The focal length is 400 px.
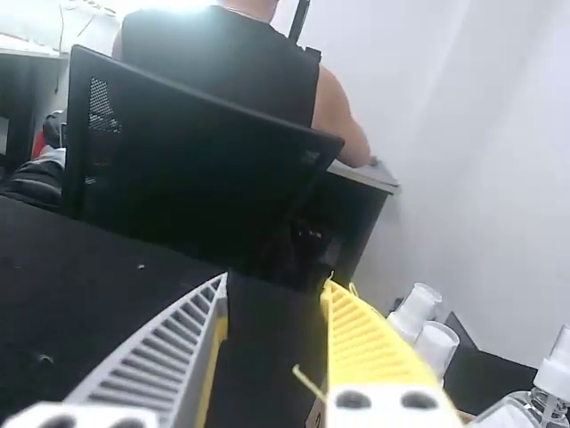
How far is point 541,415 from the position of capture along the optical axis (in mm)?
234

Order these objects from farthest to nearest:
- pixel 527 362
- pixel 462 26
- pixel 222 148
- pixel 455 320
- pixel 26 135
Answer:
pixel 26 135 > pixel 462 26 > pixel 455 320 > pixel 527 362 > pixel 222 148

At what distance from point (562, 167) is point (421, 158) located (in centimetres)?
57.9

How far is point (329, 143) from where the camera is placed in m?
0.64

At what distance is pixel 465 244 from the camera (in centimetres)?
129.6

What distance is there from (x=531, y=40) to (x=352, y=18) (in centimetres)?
62.8

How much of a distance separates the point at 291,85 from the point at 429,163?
0.99 m

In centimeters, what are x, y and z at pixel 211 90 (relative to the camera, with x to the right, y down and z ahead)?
(-10.7, -20.1, 69.3)

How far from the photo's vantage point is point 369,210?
160.1 centimetres

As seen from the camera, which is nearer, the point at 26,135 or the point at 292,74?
the point at 292,74

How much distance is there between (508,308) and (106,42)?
6.124 feet

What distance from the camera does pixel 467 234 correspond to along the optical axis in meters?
1.30

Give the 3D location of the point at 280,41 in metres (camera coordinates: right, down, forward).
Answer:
(0.012, -0.295, 0.719)

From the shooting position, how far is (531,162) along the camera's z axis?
44.20 inches

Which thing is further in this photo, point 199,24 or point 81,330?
point 199,24

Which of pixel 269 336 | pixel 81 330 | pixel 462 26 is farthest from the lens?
pixel 462 26

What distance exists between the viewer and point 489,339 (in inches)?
41.45

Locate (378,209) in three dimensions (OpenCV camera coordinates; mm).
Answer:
(411, 7, 1599)

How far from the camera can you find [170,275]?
43.2 centimetres

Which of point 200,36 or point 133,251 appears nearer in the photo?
point 133,251

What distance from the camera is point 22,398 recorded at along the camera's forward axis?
0.25 m

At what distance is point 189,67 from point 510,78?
3.757 ft

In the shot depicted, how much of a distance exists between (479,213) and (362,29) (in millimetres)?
832
